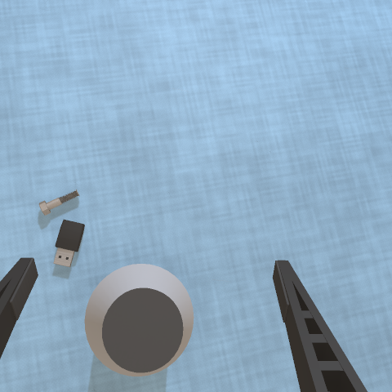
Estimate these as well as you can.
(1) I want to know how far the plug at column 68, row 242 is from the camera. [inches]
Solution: Around 11.5 inches.
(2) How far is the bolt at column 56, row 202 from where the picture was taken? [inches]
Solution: 11.7 inches from the camera.
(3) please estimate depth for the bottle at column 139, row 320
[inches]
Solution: Roughly 5.8 inches from the viewpoint.
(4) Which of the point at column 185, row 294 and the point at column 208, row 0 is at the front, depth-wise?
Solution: The point at column 185, row 294, it seems.
